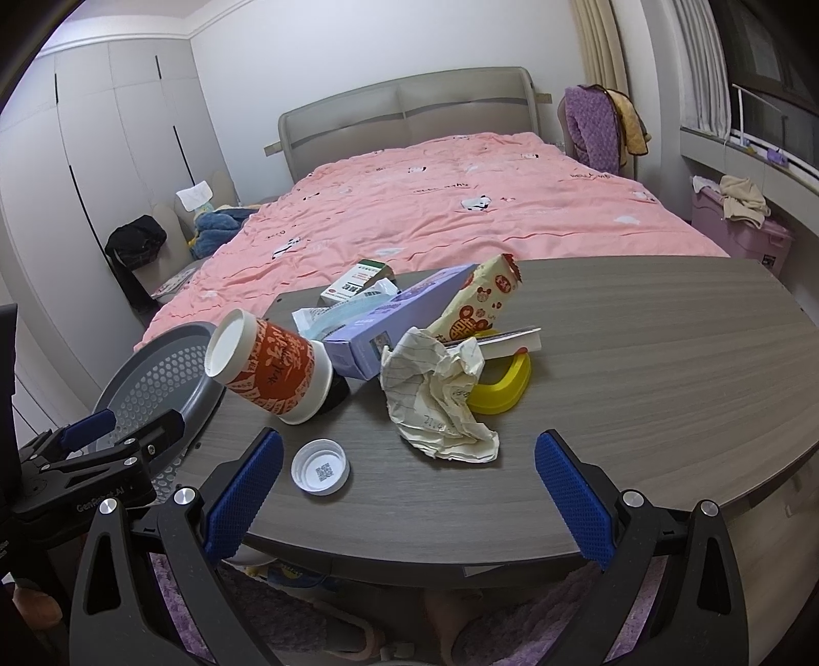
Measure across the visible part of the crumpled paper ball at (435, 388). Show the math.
Physical size ≈ 8.0 cm
Endpoints: (424, 330), (449, 460)
Apparent size = sqrt((449 - 424)^2 + (460 - 330)^2) = 132 px
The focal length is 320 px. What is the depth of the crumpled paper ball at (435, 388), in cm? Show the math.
Distance = focal length * physical size / apparent size = 320 * 8.0 / 132 = 19.4 cm
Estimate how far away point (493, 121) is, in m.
1.708
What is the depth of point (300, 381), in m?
0.211
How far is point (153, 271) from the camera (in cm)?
126.8
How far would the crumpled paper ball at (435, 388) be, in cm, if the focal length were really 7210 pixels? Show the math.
Distance = focal length * physical size / apparent size = 7210 * 8.0 / 132 = 437.0 cm
